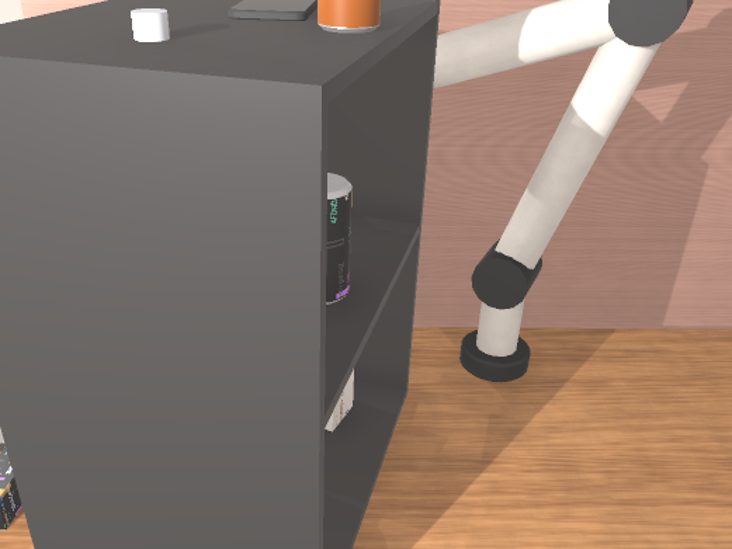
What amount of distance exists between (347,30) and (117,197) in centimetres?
23.4

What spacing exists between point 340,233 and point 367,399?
15.44 inches

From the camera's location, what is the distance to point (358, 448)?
3.024 ft

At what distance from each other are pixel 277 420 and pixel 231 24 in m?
0.34

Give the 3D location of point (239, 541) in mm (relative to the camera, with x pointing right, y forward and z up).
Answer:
(-116, 643, -246)

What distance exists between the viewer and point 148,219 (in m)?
0.51

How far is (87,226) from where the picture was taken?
0.52m

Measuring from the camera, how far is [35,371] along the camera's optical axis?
0.61m

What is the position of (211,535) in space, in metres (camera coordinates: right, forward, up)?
(-0.144, 0.650, -0.244)

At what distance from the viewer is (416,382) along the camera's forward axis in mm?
1076

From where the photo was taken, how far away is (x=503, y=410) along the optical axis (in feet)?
3.37

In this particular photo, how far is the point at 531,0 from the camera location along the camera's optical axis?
4.043 ft

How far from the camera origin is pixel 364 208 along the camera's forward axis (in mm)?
920

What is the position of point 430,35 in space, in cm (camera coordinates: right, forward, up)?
(7.2, 80.4, 26.7)

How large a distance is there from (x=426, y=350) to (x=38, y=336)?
682mm

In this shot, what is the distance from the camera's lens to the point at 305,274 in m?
0.49
